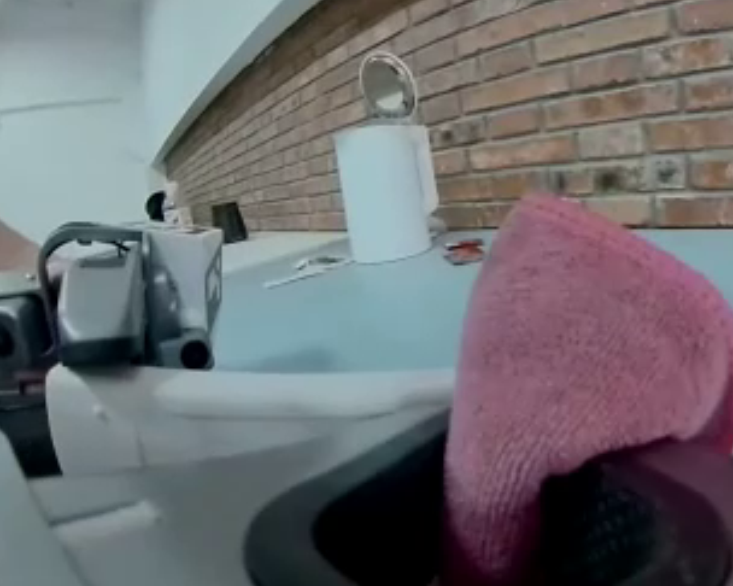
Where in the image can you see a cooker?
Can't see any cooker.
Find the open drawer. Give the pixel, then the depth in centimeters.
Not in frame.
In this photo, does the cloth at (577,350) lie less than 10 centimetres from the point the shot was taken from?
Yes.
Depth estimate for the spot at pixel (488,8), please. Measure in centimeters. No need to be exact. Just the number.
52
